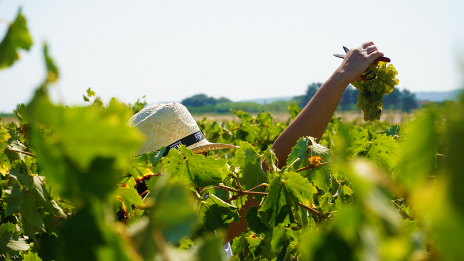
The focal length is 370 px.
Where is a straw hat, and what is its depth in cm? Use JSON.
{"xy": [171, 129], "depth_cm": 117.4}
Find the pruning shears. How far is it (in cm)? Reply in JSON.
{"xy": [369, 73], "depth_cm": 99.6}
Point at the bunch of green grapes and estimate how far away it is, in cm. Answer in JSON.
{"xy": [375, 90], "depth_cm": 94.2}
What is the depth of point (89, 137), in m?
0.36
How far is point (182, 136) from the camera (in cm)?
120.0
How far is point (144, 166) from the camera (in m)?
0.69
